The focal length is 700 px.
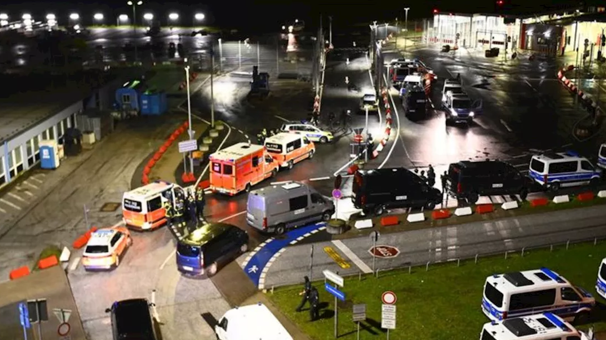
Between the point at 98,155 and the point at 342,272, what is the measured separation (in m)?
24.4

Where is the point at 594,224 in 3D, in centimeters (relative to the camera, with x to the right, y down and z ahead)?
(1448, 274, 3511)

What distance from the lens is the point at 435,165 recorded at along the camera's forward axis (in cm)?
4514

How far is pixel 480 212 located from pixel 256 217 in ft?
39.1

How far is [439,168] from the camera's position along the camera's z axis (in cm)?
4458

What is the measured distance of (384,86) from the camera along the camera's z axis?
228ft

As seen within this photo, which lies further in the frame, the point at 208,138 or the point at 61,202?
the point at 208,138

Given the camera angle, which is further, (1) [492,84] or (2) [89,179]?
(1) [492,84]

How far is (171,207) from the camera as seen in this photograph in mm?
35550

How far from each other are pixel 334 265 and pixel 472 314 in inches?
273

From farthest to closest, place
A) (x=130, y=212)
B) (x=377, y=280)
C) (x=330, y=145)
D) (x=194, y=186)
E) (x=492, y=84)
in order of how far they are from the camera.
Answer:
(x=492, y=84)
(x=330, y=145)
(x=194, y=186)
(x=130, y=212)
(x=377, y=280)

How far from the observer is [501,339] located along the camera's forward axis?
2180cm

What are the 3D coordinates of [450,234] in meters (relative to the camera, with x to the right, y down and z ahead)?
(7.20, 3.18, 34.36)

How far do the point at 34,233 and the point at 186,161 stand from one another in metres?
13.0

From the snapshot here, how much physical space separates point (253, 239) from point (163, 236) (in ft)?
14.8

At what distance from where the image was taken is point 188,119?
59.3 meters

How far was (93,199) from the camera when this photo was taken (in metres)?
39.7

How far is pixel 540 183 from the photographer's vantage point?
39667 mm

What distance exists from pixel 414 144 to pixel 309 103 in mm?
17151

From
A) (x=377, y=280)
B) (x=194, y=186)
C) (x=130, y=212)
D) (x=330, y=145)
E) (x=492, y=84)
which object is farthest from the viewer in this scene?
(x=492, y=84)

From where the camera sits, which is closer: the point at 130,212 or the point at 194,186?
the point at 130,212

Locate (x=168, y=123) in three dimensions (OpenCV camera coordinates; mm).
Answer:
(-11133, -3849, 57392)

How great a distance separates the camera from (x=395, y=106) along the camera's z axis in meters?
62.3
